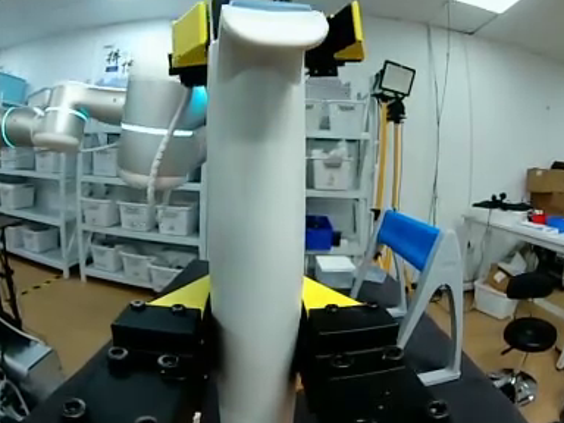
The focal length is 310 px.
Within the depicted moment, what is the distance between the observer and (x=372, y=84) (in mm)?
2025

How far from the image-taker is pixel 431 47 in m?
2.54

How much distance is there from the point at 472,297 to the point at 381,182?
154.2 centimetres

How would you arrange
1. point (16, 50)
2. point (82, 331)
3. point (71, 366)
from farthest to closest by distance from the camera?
point (16, 50) > point (82, 331) > point (71, 366)

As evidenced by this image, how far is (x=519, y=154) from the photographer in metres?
2.67

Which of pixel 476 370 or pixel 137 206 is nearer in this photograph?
pixel 476 370

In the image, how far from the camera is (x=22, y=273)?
212.6 cm

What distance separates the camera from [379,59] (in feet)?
8.42

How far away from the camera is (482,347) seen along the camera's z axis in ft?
5.32

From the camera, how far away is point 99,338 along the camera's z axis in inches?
62.19

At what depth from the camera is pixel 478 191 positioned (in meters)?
2.72

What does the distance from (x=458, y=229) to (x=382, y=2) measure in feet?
7.53

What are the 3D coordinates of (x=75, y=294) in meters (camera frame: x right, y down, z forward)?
(-1.640, 0.744, 2.055)

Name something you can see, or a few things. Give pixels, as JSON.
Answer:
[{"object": "white pipette", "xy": [256, 250]}]

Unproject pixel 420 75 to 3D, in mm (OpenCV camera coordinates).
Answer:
(1377, -1257, 2578)

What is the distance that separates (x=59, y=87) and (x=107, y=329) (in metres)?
1.66

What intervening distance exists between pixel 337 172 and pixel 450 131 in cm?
146.2
